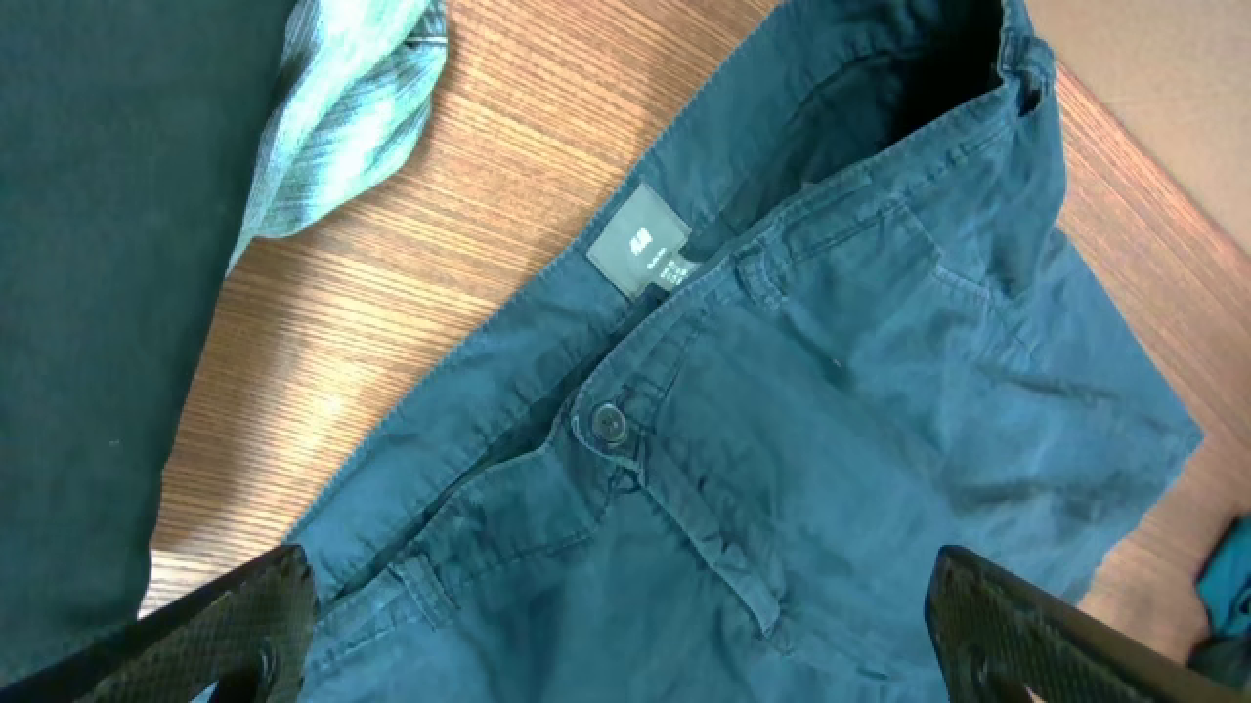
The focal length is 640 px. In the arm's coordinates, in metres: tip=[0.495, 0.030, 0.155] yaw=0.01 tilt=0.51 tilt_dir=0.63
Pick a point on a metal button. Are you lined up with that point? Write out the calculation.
Metal button: at (610, 426)
Where the gripper would land: (449, 375)
Gap right in the picture ≈ 0.055 m
Gap up in the picture ≈ -0.019 m
Picture right, in the arm's axes = (cos(yaw), sin(yaw)) = (cos(0.01), sin(0.01)) = (1.000, 0.010)
Picture up, in the arm's axes = (-sin(yaw), cos(yaw)) = (-0.010, 1.000)
Move = gap right * picture right + gap up * picture up = 0.055 * (1.000, 0.010) + (-0.019) * (-0.010, 1.000) = (0.055, -0.018) m
New position = tip + move = (0.495, 0.030) + (0.055, -0.018) = (0.550, 0.012) m
Length of the move = sqrt(0.055^2 + (-0.018)^2) = 0.058 m
Lined up (within 0.02 m)? 0.058 >= 0.02, so no
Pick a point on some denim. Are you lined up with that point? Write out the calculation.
Denim: at (640, 516)
Where the gripper would land: (449, 375)
Gap right in the picture ≈ 0.067 m
Gap up in the picture ≈ -0.058 m
Picture right, in the arm's axes = (cos(yaw), sin(yaw)) = (cos(0.01), sin(0.01)) = (1.000, 0.010)
Picture up, in the arm's axes = (-sin(yaw), cos(yaw)) = (-0.010, 1.000)
Move = gap right * picture right + gap up * picture up = 0.067 * (1.000, 0.010) + (-0.058) * (-0.010, 1.000) = (0.068, -0.057) m
New position = tip + move = (0.495, 0.030) + (0.068, -0.057) = (0.563, -0.027) m
Length of the move = sqrt(0.068^2 + (-0.057)^2) = 0.089 m
Lined up (within 0.02 m)? 0.089 >= 0.02, so no
